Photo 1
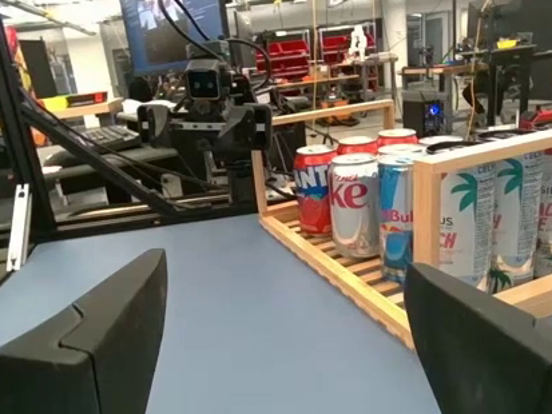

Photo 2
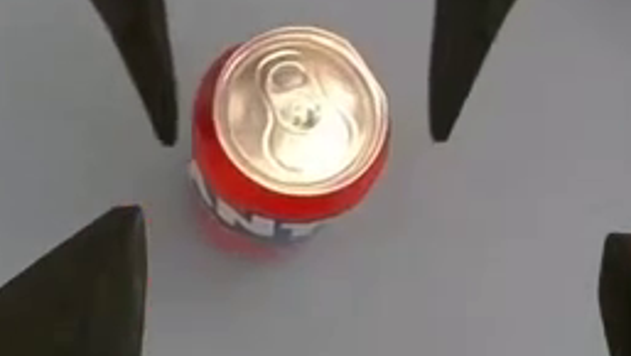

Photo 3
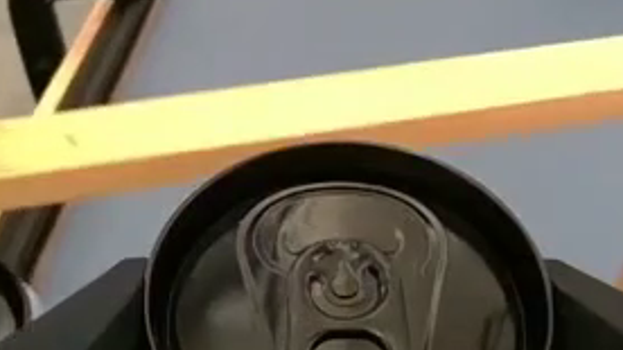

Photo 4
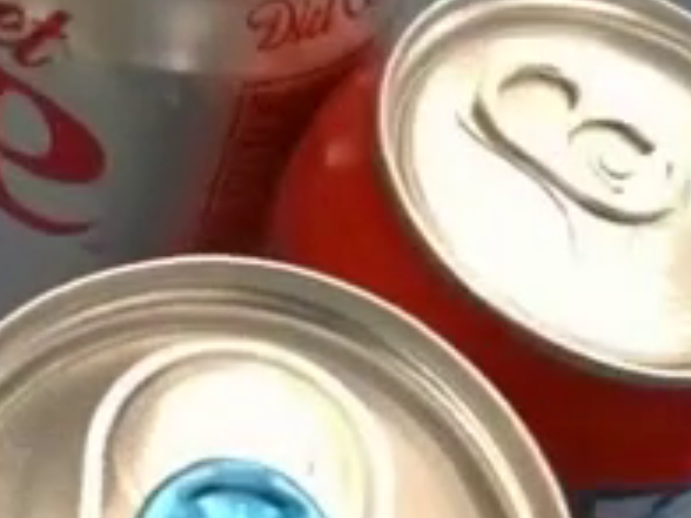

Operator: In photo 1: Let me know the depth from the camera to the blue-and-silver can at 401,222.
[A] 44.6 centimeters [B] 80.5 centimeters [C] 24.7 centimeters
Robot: [A]
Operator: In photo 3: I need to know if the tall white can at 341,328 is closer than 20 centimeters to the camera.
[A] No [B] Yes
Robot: [B]
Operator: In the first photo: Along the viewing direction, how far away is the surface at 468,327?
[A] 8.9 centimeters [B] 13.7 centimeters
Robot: [A]
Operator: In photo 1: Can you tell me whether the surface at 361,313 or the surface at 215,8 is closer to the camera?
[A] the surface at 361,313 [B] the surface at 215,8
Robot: [A]
